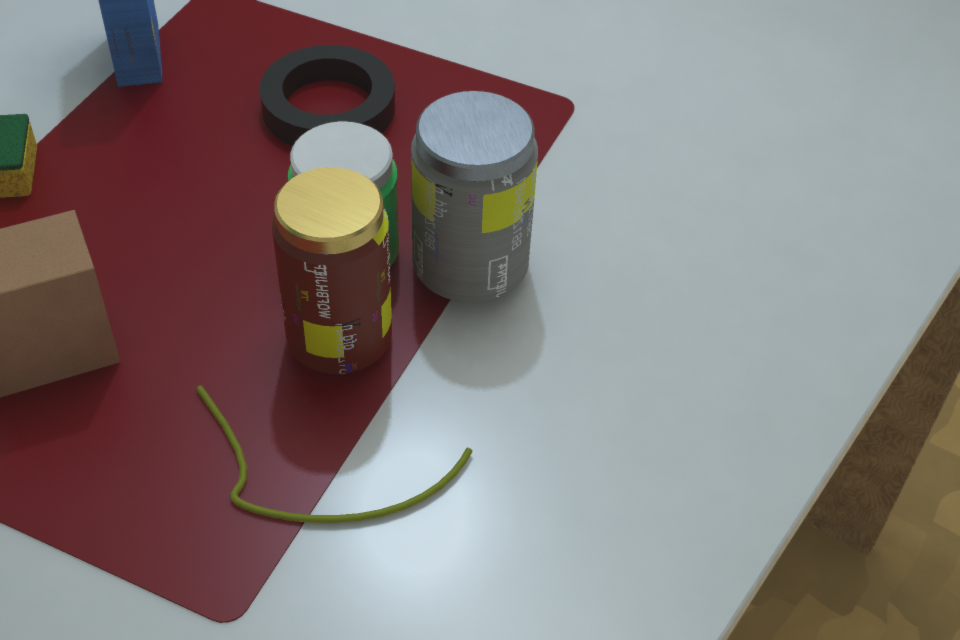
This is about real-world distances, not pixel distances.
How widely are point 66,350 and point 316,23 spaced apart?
44.4cm

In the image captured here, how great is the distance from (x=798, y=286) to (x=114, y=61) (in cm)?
60.0

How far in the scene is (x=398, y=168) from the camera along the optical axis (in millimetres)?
1063

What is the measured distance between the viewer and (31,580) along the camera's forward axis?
2.636ft

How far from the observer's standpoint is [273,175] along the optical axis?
1052mm

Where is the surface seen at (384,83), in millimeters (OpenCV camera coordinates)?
(-81, -202, 1097)

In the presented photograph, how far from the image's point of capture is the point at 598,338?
3.114 feet

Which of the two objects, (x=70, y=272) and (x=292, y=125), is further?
(x=292, y=125)

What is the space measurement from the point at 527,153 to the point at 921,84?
0.470 metres

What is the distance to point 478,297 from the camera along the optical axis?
0.955 metres

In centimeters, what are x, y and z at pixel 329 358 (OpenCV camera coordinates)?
(-10.5, 2.7, 89.7)

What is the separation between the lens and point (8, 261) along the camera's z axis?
0.846m

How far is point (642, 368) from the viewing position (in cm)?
93.1

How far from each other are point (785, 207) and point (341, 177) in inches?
15.46

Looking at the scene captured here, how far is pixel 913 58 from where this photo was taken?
118.6cm

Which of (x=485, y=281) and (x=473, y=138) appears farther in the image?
(x=485, y=281)

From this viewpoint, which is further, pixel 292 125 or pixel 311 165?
pixel 292 125
